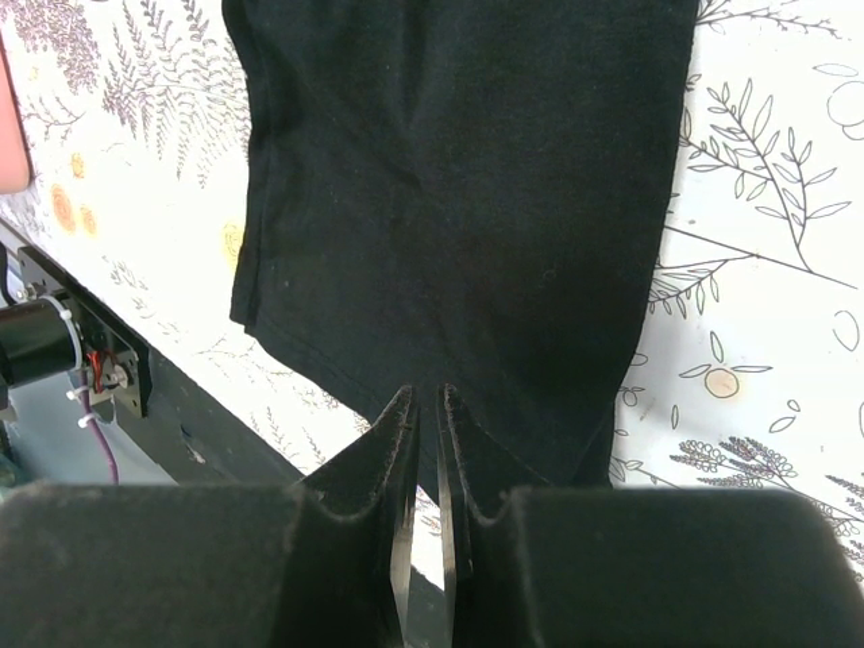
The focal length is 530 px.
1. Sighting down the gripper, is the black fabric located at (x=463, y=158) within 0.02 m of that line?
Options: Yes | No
No
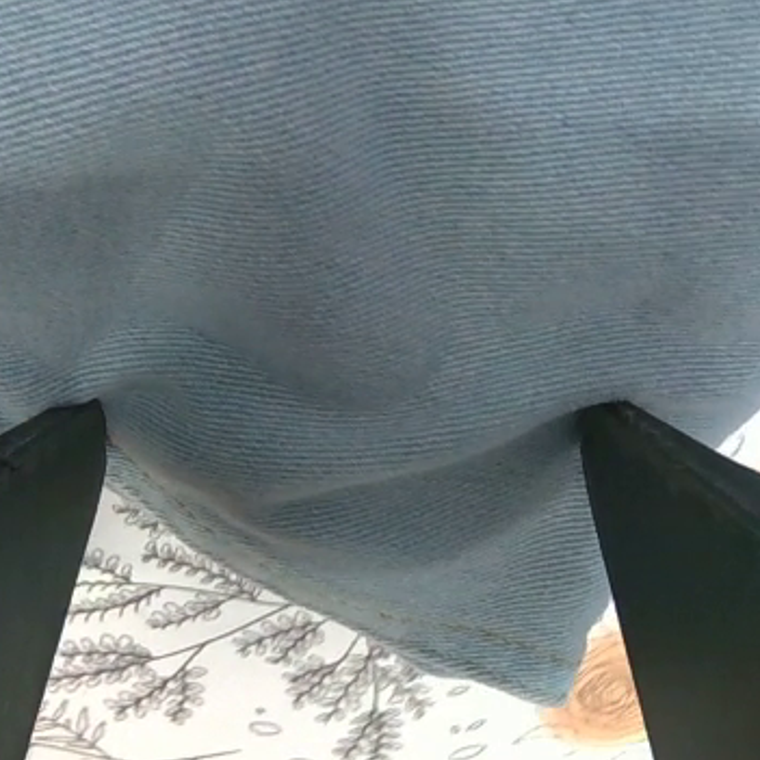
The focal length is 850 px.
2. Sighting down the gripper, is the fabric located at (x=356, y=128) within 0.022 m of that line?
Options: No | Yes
No
